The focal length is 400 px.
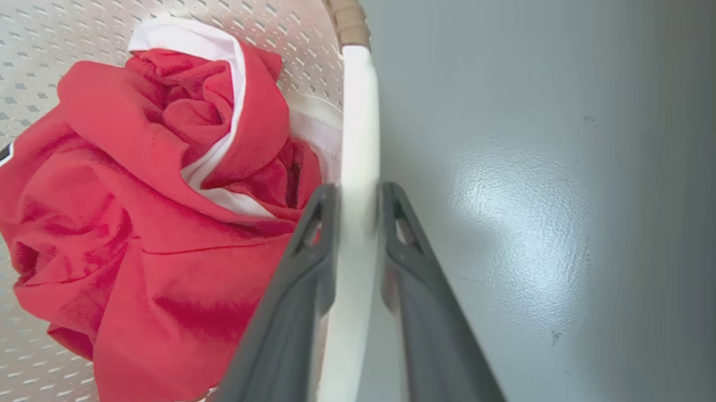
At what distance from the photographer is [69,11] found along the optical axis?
197 millimetres

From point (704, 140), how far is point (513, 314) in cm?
14.1

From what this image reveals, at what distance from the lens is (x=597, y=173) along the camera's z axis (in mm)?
226

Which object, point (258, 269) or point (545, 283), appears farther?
point (545, 283)

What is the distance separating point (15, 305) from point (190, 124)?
0.590 ft

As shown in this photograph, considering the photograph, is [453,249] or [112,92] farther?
[453,249]

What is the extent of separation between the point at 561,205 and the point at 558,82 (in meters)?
0.07

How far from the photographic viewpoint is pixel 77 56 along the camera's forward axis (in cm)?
22.6

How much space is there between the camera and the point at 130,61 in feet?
0.63

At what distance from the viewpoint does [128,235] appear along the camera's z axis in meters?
0.20

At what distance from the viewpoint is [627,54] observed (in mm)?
226

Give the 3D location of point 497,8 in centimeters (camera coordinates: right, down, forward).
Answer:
(8.7, -12.0, 24.1)

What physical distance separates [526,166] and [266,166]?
14.8 centimetres

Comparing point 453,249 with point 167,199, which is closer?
point 167,199

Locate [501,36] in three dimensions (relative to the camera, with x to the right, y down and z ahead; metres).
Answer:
(0.089, -0.101, 0.239)

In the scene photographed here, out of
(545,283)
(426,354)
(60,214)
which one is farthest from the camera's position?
(545,283)

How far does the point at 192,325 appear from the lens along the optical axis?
0.587ft

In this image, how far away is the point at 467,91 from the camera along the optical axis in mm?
241

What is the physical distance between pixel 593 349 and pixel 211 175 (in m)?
0.22

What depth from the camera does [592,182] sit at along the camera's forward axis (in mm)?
227

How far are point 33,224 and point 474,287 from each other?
0.24 meters

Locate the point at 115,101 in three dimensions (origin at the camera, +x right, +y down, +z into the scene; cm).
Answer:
(-10.5, -4.3, 16.4)

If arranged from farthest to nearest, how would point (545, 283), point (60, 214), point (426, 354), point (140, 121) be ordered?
1. point (545, 283)
2. point (60, 214)
3. point (140, 121)
4. point (426, 354)
